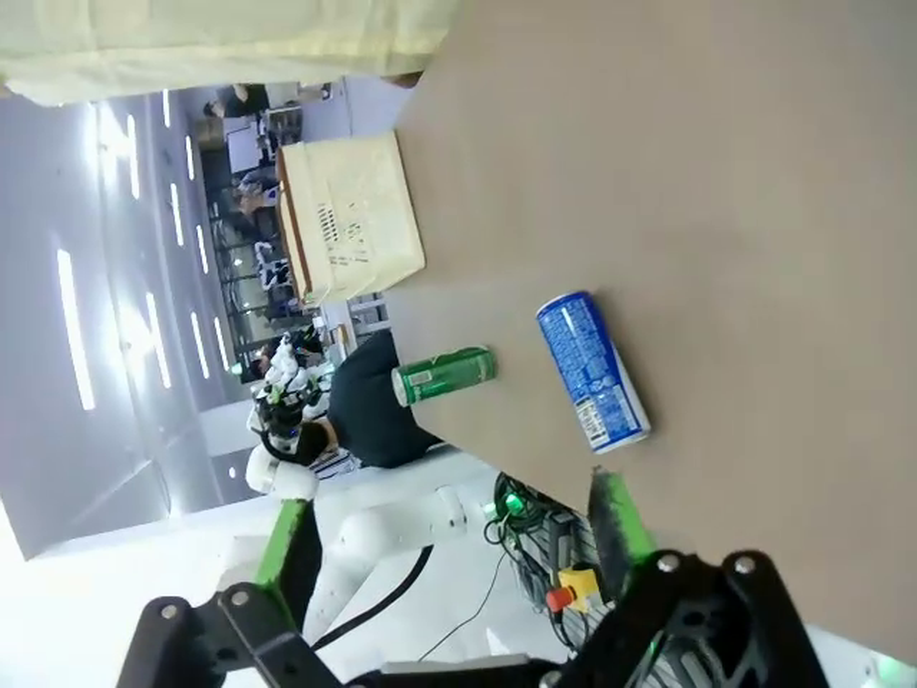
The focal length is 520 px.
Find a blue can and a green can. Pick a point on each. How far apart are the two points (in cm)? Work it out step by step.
Blue can: at (609, 409), depth: about 39.6 cm
Green can: at (469, 366), depth: about 68.4 cm
Gap across the image: about 10.9 cm
Depth gap = 68.4 - 39.6 = 28.8 cm
Total distance = sqrt(gap across the image^2 + depth gap^2) = sqrt(10.9^2 + 28.8^2) = 30.8 cm
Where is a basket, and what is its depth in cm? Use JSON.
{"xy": [348, 225], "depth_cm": 81.4}
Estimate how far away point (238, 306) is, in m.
5.189
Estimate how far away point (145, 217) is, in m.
4.594
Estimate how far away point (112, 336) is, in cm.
323.2
